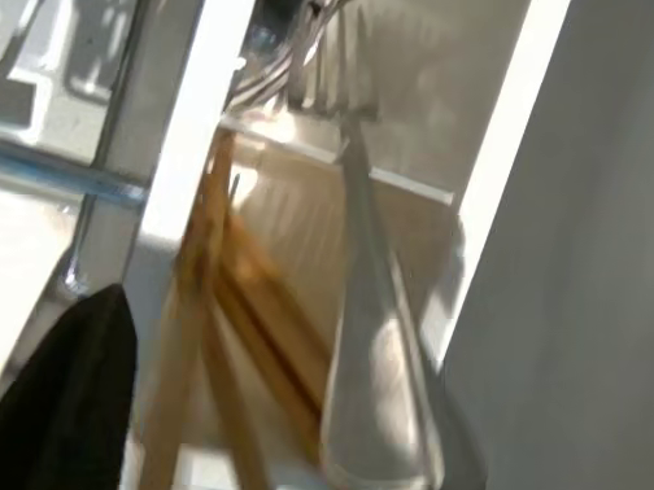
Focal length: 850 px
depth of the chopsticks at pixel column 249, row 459 17.3 cm
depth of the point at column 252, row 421 18.2 cm
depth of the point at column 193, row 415 18.3 cm
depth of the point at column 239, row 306 21.0 cm
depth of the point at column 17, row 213 71.0 cm
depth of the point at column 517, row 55 18.8 cm
